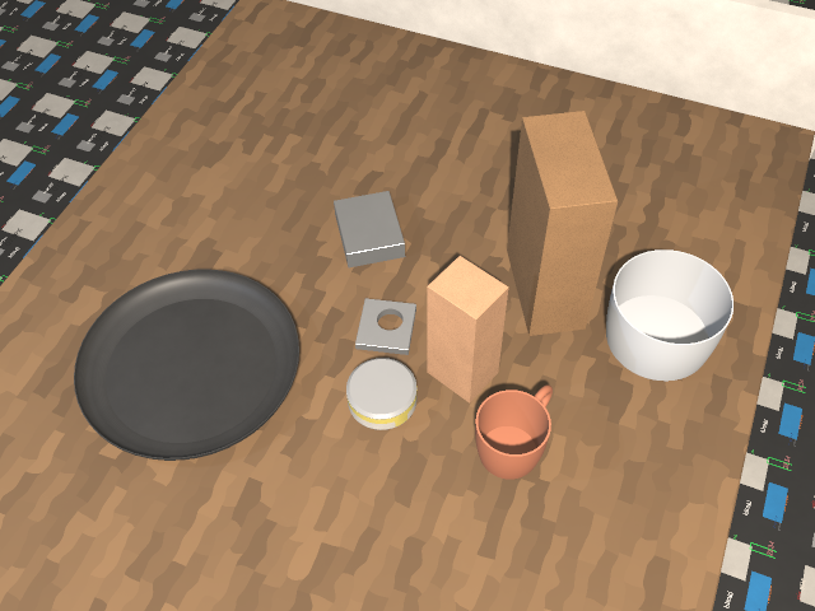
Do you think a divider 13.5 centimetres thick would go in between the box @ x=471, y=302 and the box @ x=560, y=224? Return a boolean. False
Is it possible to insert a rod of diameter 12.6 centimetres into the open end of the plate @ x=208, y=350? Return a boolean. True
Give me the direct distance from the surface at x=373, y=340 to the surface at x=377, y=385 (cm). 8.3 centimetres.
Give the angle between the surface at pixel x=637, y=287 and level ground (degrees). 84 deg.
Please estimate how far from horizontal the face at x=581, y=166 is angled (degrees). 0 deg.
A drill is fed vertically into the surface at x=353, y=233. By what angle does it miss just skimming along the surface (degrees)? 90 deg.
